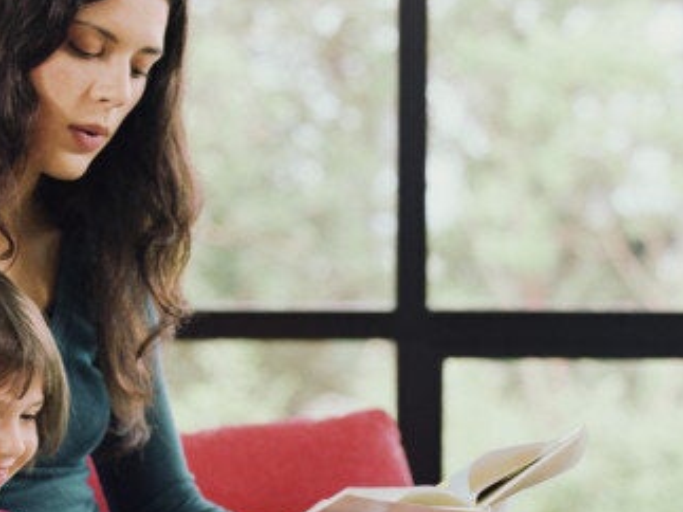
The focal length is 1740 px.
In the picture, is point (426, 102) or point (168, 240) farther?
point (426, 102)

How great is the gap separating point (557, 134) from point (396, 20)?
466 mm

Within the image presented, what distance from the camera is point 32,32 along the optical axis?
181cm

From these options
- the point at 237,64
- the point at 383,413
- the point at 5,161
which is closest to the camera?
the point at 5,161

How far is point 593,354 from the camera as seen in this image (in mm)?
3085

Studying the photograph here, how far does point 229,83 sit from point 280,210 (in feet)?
0.87

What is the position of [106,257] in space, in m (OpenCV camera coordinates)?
(-0.27, 0.00, 1.99)

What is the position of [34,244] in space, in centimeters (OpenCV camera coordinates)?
(-35, -1, 198)

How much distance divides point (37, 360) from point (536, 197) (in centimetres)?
186

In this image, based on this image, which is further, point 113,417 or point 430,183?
point 430,183

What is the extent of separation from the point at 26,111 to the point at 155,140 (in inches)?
9.6

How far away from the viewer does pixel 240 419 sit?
11.0ft

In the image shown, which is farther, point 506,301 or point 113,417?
point 506,301

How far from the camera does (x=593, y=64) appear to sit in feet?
10.9

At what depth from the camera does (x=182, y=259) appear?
2.10m

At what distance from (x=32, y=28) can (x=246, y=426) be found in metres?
0.98

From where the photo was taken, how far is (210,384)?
3.29 m

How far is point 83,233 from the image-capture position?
6.60 ft

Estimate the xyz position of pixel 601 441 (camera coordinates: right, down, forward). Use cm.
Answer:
(49, 35, 335)

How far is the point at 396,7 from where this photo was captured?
3.07 meters

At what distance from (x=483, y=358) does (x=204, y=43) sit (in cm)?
80

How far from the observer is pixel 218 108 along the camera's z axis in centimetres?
329

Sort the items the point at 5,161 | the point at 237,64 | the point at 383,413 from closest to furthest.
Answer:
the point at 5,161
the point at 383,413
the point at 237,64
